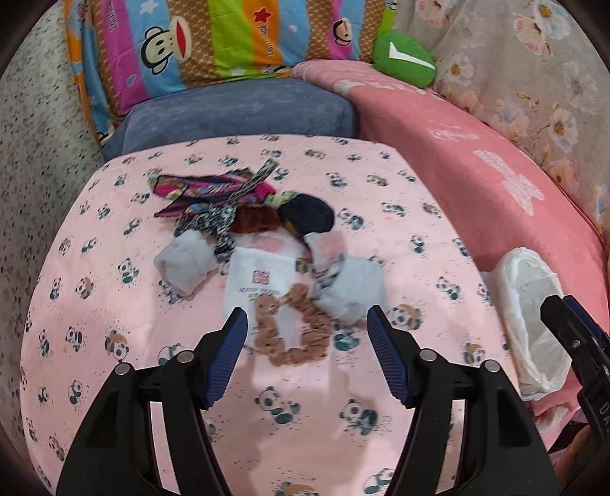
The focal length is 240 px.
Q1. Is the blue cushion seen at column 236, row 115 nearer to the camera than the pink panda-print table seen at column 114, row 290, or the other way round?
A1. The pink panda-print table.

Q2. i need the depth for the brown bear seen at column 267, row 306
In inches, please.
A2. 7.6 in.

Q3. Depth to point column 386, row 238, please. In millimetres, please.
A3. 287 mm.

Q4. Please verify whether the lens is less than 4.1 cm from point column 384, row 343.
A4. No.

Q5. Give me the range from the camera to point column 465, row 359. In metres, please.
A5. 0.192 m.

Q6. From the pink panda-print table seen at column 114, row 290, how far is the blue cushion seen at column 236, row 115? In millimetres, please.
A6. 508 mm.

